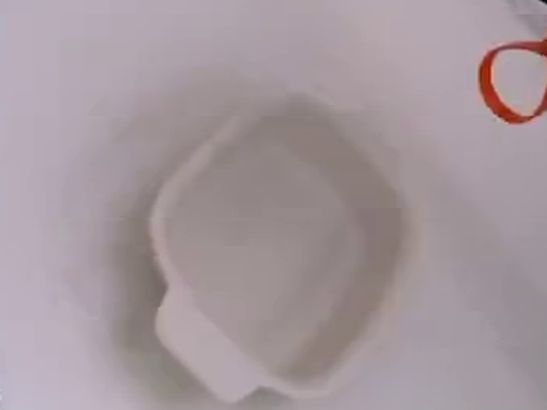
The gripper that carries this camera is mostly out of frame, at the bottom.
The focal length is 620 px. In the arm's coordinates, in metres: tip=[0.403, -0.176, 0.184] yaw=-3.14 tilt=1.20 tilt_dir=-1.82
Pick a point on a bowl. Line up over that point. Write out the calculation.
Bowl: at (156, 247)
Going straight down, the gripper lands: below the image
Offset right in the image ≈ 0.028 m
Offset up in the image ≈ 0.125 m
Image right, in the arm's axes = (cos(yaw), sin(yaw)) = (cos(-3.14), sin(-3.14)) = (-1.000, -0.002)
Image up, in the arm's axes = (-sin(yaw), cos(yaw)) = (0.002, -1.000)
Move = offset right * image right + offset up * image up = 0.028 * (-1.000, -0.002) + 0.125 * (0.002, -1.000) = (-0.028, -0.125) m
Goal = tip + move = (0.403, -0.176) + (-0.028, -0.125) = (0.375, -0.301) m
Distance to move = sqrt((-0.028)^2 + (-0.125)^2) = 0.128 m
Lined up to begin with (within 0.02 m)? 0.128 >= 0.02, so no
